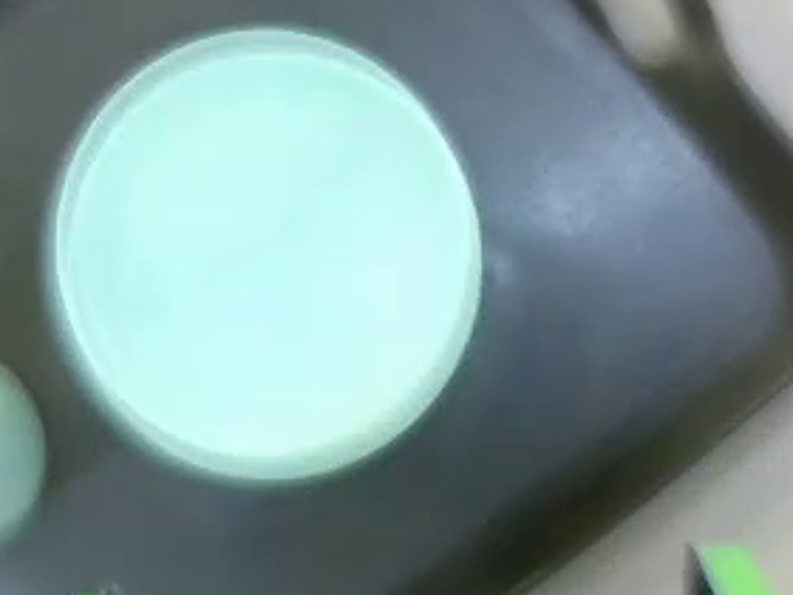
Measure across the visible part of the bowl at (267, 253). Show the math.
Actual size ≈ 11.8 cm
Opposite edges: (46, 255), (480, 255)
Size in pixels = 480 − 46 = 434 px
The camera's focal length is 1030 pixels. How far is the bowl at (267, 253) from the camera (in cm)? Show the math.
Distance = focal length × actual size / size in pixels = 1030 × 11.8 / 434 = 28.0 cm
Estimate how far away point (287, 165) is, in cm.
26.8
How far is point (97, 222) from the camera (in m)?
0.278
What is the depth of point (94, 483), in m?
0.331
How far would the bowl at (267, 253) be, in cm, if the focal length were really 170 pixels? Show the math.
Distance = focal length × actual size / size in pixels = 170 × 11.8 / 434 = 4.6 cm
